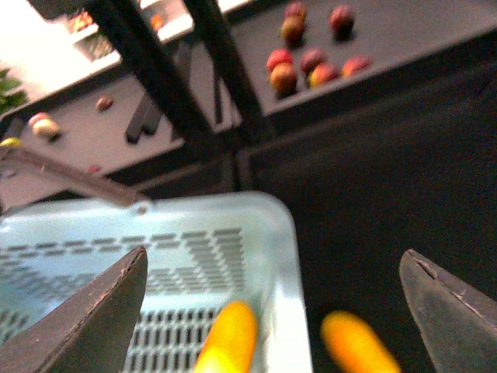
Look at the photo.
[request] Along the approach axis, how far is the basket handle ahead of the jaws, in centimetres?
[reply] 11.9 cm
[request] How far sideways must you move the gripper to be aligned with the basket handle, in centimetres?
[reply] 16.9 cm left
